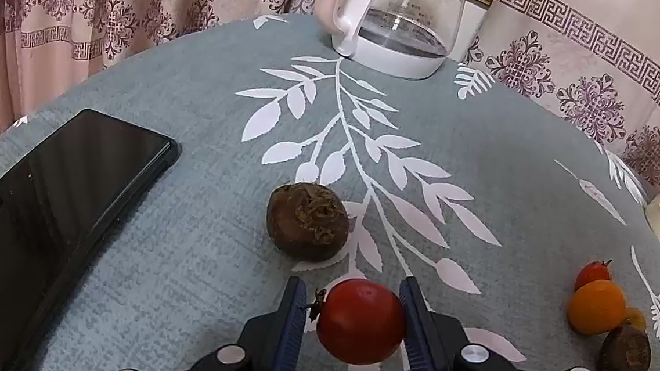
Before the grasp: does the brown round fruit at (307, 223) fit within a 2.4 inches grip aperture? yes
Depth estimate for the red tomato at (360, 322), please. 10.3 centimeters
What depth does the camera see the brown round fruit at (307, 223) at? 15.9 centimeters
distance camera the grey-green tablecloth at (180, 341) 11.5 centimeters
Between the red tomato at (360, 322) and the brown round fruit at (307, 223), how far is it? 6.6 centimeters
